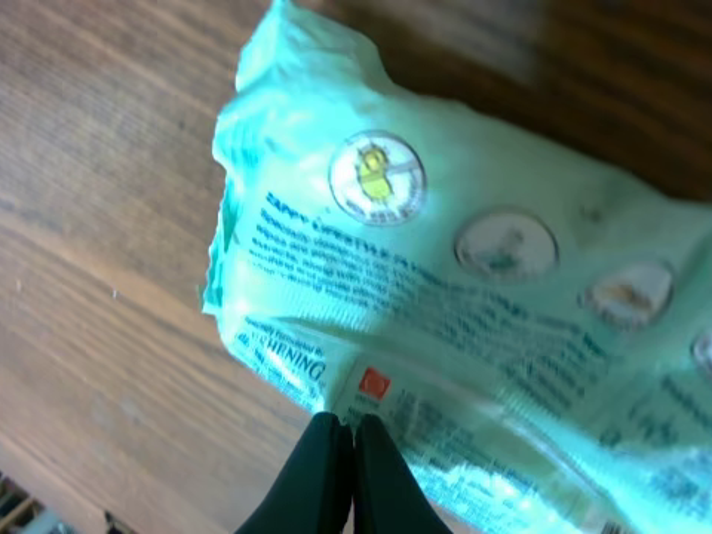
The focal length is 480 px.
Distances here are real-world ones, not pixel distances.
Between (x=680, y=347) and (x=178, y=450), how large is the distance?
188 mm

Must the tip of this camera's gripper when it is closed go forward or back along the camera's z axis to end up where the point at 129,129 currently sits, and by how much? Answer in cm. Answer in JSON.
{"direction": "forward", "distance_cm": 2.8}

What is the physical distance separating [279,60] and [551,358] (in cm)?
6.2

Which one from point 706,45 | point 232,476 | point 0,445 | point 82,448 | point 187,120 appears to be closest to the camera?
point 706,45

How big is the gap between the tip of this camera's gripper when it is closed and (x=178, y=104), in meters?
0.084

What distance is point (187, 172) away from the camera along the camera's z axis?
121 mm

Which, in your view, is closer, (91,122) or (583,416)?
(583,416)

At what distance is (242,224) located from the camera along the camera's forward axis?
0.274 feet

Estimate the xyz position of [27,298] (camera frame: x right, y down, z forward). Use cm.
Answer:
(-13.4, 1.3, 19.2)

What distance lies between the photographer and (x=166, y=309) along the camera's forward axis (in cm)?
15.3

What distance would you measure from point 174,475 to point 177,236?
0.129 meters

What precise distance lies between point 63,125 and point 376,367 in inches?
4.51

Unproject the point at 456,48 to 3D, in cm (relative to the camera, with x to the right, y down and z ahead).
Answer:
(1.7, -3.7, 8.1)

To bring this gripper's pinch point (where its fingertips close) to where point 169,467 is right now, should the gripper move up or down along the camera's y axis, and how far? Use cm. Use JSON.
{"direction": "down", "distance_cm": 5.4}

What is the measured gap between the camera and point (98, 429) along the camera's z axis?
22.3 cm

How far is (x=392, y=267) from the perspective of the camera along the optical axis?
7.5 centimetres

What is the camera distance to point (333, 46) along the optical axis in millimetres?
75

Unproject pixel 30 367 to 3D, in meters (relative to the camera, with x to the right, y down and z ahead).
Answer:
(-0.154, 0.047, 0.223)

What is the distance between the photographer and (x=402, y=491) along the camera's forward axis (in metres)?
0.064

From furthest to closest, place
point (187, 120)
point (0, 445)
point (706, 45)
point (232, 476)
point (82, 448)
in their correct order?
point (0, 445) > point (82, 448) > point (232, 476) > point (187, 120) > point (706, 45)

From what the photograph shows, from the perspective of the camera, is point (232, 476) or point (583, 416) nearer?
point (583, 416)

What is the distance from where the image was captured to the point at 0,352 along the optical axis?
0.756ft

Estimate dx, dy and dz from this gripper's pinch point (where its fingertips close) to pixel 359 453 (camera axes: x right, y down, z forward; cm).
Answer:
(0.3, -0.4, -1.8)

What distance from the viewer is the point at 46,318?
0.192 m

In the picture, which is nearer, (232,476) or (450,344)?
(450,344)

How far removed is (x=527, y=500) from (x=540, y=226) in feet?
0.153
